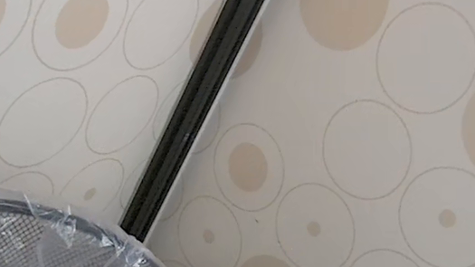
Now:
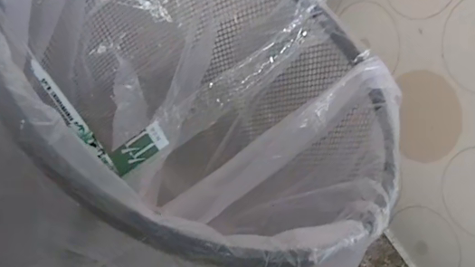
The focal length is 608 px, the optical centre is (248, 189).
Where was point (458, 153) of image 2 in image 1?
out of view
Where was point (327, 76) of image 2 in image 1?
out of view
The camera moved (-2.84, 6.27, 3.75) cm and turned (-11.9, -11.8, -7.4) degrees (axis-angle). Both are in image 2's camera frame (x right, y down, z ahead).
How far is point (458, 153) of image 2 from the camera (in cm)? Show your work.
Match in image 1: out of view, so can't triangulate
Estimated depth ≈ 71.0 cm
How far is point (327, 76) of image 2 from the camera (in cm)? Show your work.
Match in image 1: out of view, so can't triangulate
Estimated depth ≈ 38.8 cm
